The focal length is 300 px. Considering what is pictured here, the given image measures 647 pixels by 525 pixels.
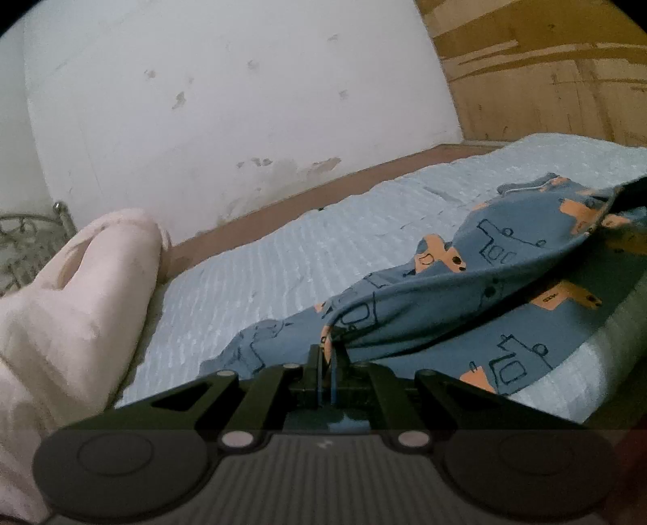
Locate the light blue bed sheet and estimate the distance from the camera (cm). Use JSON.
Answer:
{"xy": [283, 263], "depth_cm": 52.8}

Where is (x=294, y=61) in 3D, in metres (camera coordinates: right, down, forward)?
(-0.168, -1.136, 1.233)

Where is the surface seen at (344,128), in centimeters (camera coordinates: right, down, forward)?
(8.9, -80.8, 142.7)

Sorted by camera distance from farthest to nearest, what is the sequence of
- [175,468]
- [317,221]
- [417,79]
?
[417,79]
[317,221]
[175,468]

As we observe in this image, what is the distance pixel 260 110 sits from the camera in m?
1.319

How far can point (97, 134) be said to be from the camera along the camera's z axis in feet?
3.797

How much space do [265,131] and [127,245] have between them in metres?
1.066

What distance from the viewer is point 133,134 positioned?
4.004 feet

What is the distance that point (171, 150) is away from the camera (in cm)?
131.1

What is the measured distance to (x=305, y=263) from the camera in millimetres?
489

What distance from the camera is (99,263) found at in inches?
18.29

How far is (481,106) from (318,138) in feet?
2.908

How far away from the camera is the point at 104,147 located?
1.203m

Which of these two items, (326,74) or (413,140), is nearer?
(326,74)

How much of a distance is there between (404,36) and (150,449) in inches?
75.00

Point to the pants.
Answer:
[465, 291]

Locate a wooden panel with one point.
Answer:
(546, 73)

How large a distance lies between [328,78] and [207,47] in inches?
26.91

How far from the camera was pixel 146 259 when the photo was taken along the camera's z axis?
1.973 ft

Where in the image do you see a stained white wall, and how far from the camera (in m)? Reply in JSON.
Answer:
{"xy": [243, 101], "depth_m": 1.283}

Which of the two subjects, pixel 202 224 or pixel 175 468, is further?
pixel 202 224
